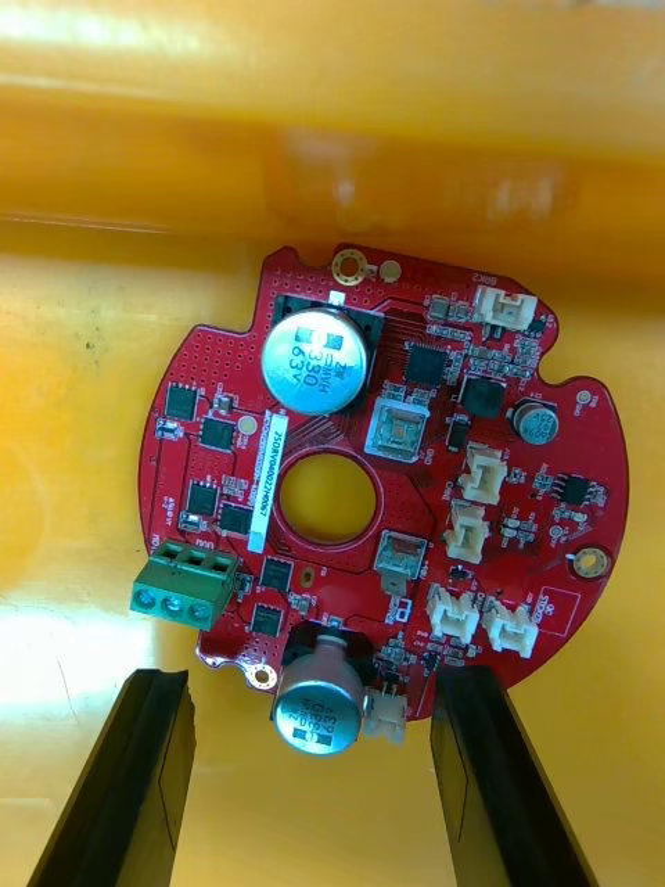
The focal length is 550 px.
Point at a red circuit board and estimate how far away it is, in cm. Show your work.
Pixel: (536, 568)
Endpoints: (150, 413), (619, 543)
Span in the image = √((619 − 150)² + (543 − 413)²) = 487 px
True span ≈ 9.0 cm
Distance from the camera = focal length × true span / span in the image = 550 × 9.0 / 487 = 10.2 cm
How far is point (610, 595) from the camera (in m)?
0.119
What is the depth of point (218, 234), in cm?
9.4
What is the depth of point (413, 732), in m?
0.128
